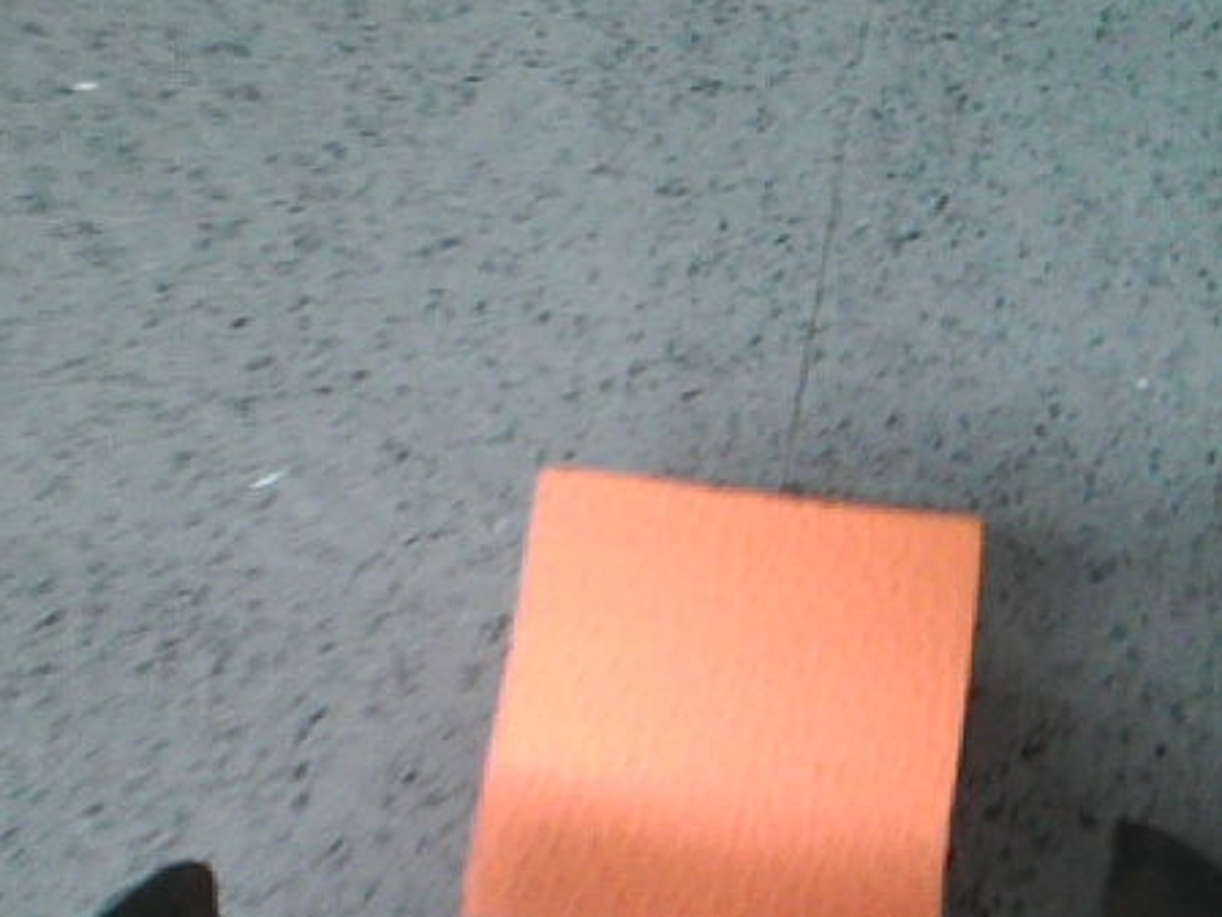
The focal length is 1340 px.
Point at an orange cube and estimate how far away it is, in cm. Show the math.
Pixel: (730, 733)
Edges: (501, 701), (958, 756)
Apparent size = √((958 − 501)² + (756 − 701)²) = 460 px
Actual size ≈ 5.9 cm
Distance = focal length × actual size ÷ apparent size = 1340 × 5.9 ÷ 460 = 17.2 cm
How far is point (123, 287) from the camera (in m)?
0.261
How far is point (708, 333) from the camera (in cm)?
25.2
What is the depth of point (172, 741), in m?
0.238
